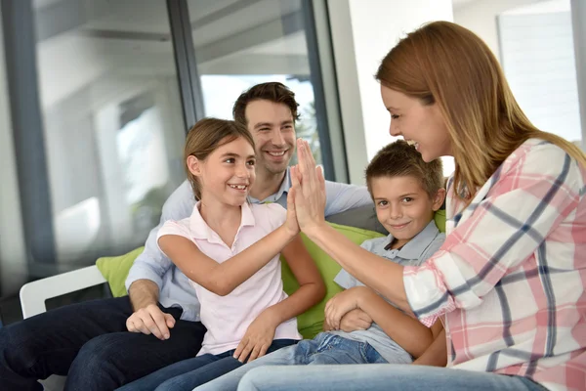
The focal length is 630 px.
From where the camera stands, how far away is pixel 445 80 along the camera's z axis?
1.18m

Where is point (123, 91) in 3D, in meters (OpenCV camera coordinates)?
(-0.86, -0.53, 3.19)

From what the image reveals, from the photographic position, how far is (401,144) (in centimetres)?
175

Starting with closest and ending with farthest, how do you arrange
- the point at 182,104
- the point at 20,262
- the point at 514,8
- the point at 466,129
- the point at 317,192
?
the point at 466,129 → the point at 317,192 → the point at 20,262 → the point at 182,104 → the point at 514,8

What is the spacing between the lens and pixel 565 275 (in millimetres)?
1103

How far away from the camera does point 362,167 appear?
4188 mm

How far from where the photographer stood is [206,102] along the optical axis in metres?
3.55

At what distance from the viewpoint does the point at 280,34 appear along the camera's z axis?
4004 mm

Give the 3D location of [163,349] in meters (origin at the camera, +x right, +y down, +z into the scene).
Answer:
(-0.36, 0.43, 1.73)

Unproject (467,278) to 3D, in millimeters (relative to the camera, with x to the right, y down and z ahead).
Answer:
(301, 142, 1080)

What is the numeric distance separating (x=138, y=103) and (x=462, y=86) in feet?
7.77

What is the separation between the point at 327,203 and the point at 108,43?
1.62 meters

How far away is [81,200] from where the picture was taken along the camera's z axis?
300cm

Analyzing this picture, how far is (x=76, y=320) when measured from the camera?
1890 millimetres

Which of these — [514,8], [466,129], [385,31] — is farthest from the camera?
[514,8]

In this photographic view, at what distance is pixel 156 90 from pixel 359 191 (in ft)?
5.10

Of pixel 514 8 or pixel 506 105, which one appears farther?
pixel 514 8

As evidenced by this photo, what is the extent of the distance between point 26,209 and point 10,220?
9cm

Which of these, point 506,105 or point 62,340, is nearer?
point 506,105

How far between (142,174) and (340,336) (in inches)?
76.6

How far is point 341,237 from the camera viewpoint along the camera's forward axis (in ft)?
4.19

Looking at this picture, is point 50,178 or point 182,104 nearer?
point 50,178

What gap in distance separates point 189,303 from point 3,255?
1157 mm
